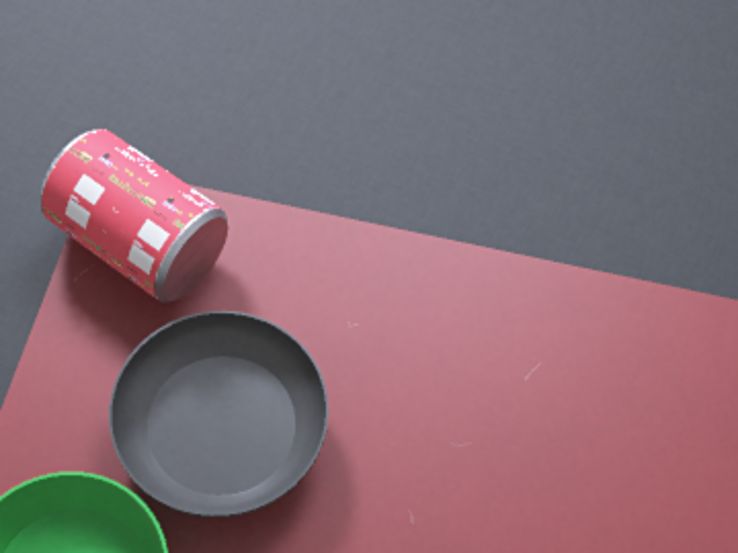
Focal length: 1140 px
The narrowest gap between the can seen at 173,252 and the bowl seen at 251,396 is 2.0 centimeters.
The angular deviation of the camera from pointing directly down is 28 degrees.
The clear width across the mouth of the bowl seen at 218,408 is 13.4 centimeters.
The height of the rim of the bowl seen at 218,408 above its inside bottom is 2.7 centimeters.
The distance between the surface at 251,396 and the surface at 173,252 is 10.7 centimeters.
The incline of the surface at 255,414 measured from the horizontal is 0 degrees.
